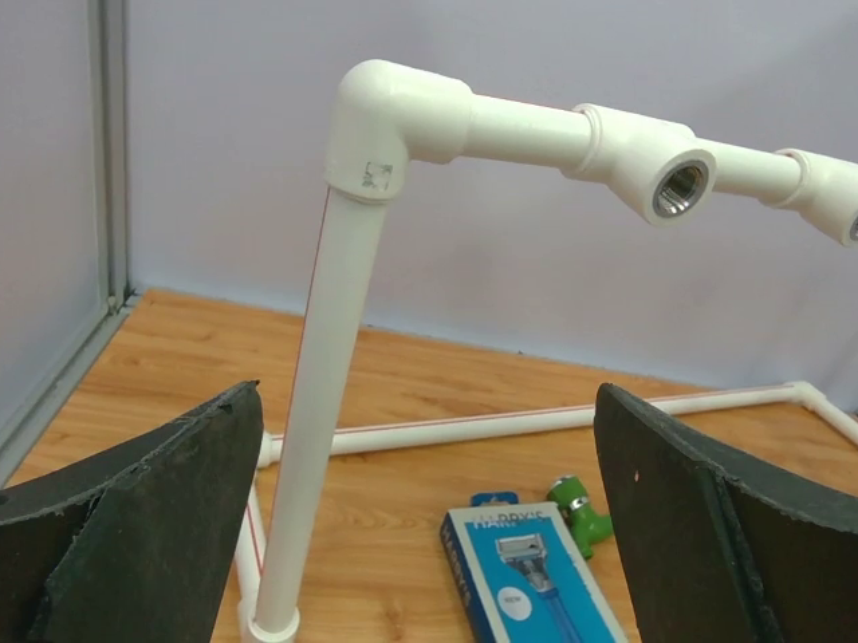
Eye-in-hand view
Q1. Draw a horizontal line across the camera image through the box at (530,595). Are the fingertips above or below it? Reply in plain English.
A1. In the camera image, the fingertips are above the box at (530,595).

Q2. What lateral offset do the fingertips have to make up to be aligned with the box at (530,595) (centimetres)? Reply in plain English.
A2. Measured left/right from the fingertips, the box at (530,595) sits 8.0 cm to the right.

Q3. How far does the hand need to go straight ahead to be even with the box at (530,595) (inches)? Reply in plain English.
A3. Ignoring sideways offset, the box at (530,595) is ahead of the fingertips along the approach axis by 1.8 in.

